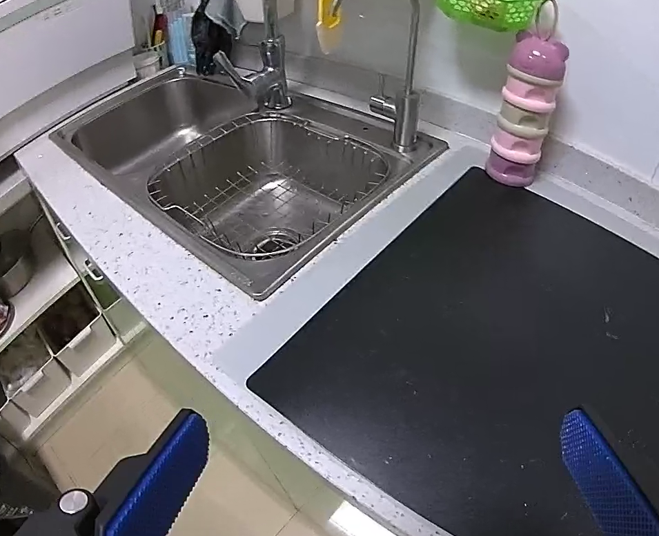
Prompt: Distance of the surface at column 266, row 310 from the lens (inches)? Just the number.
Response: 16.7

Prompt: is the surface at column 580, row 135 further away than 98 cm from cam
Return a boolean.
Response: false

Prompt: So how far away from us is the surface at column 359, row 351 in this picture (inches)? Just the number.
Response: 15.2

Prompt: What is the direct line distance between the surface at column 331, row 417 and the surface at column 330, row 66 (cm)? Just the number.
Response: 67.0

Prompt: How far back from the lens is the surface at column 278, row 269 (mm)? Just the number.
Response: 459

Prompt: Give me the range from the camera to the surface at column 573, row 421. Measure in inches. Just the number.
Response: 3.4

